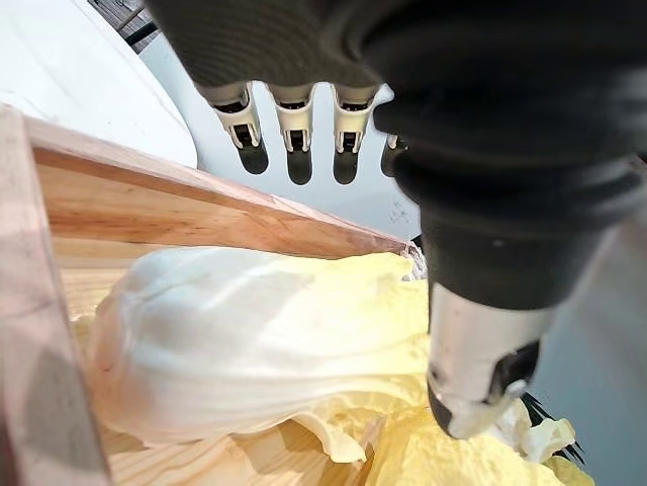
**Question:** Please tell me the depth of point (x=197, y=24) as seen from the camera. (in inches)
**Answer:** Approximately 2.6 in.

**Question:** what is distance of point (x=1, y=241) to the camera
(in inches)
**Answer:** Approximately 2.6 in.

**Question:** Which one is farther, camera-wise: point (x=176, y=368) or point (x=302, y=341)?
**Answer:** Point (x=302, y=341).

